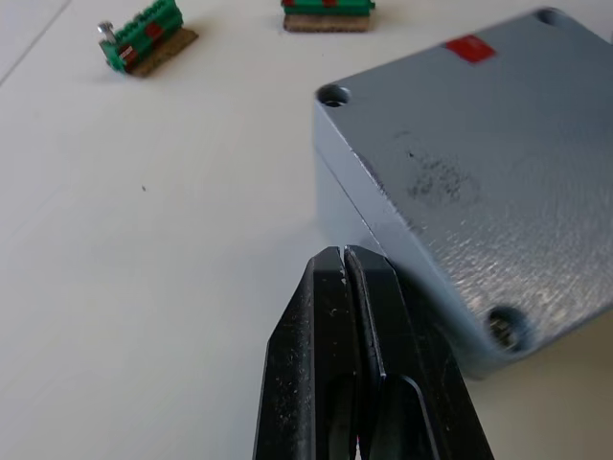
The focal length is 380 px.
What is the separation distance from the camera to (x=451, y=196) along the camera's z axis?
0.076 m

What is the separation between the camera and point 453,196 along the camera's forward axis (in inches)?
3.00

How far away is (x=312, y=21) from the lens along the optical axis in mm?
193

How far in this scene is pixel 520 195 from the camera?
0.249ft

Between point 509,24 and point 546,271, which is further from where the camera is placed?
point 509,24

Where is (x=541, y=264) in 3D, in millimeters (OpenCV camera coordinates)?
(44, 7, 69)

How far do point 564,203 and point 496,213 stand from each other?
14 millimetres

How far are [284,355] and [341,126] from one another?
0.161ft

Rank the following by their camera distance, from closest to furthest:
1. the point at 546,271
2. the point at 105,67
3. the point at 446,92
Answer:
the point at 546,271
the point at 446,92
the point at 105,67

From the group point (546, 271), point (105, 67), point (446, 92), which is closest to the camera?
point (546, 271)

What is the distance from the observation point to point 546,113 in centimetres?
8.5

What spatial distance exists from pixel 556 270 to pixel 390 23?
0.170 meters

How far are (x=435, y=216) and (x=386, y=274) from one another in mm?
15

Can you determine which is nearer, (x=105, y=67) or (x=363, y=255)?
(x=363, y=255)

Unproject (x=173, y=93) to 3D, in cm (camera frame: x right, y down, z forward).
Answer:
(-6.1, -6.2, 17.3)

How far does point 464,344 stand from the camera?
0.071 m

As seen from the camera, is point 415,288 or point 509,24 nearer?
point 415,288

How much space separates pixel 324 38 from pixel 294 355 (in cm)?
17.6

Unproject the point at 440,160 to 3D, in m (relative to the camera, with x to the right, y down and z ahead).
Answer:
(0.029, -0.015, 0.081)

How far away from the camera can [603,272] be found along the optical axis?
0.221ft

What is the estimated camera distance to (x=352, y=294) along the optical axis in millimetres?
76

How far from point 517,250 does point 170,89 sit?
162mm

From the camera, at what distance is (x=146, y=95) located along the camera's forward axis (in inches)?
6.78
